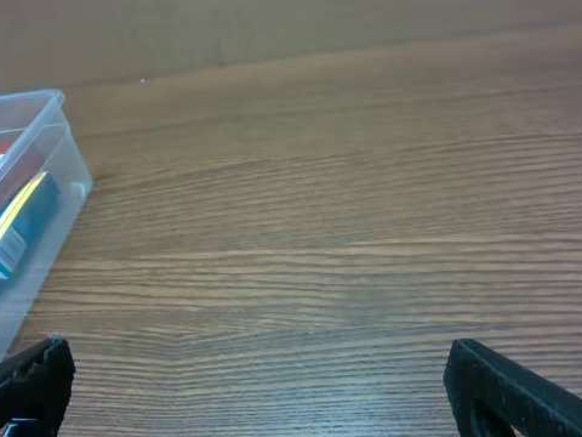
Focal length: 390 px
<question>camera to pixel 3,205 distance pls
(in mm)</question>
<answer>314 mm</answer>
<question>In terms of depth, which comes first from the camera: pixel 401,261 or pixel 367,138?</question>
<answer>pixel 401,261</answer>
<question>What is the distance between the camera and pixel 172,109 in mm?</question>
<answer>502 mm</answer>
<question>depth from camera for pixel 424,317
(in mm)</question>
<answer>259 mm</answer>
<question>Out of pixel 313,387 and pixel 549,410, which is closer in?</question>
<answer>pixel 549,410</answer>
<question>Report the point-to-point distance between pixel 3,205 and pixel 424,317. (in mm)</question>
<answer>345 mm</answer>
